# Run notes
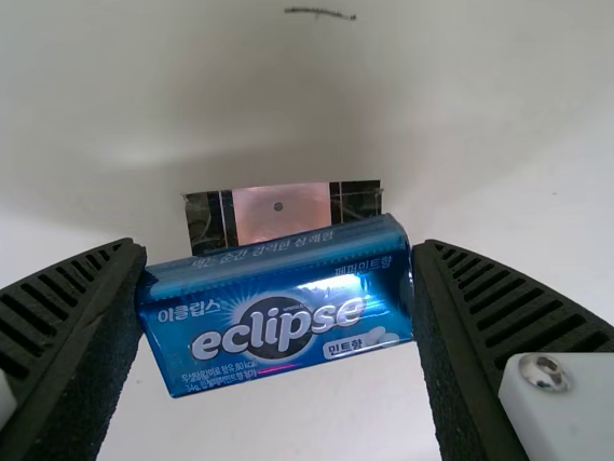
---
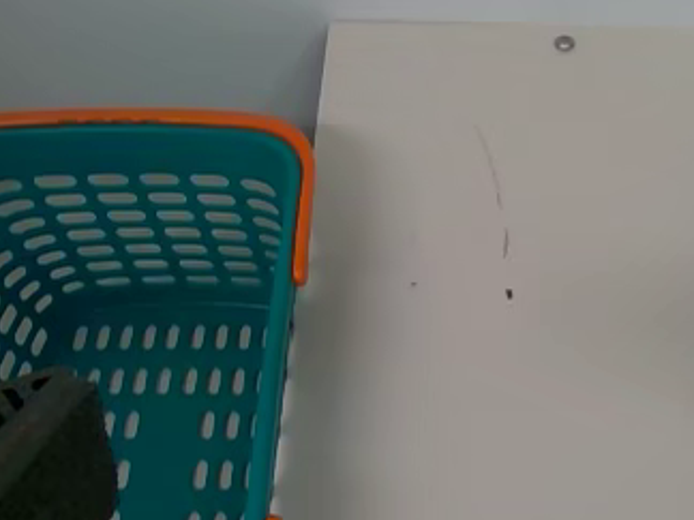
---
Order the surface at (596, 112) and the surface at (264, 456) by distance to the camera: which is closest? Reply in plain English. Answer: The surface at (264, 456) is the nearer one.
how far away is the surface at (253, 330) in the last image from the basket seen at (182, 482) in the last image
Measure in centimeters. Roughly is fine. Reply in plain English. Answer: About 12 cm, straight-line.
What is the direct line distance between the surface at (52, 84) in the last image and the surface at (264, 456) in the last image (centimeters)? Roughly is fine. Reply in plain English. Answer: Around 44 cm, point to point.
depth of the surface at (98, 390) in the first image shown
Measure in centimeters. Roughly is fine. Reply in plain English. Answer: The camera is 9 cm from the surface at (98, 390) in the first image shown.
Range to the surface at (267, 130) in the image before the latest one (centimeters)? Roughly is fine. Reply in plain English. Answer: Around 14 cm.
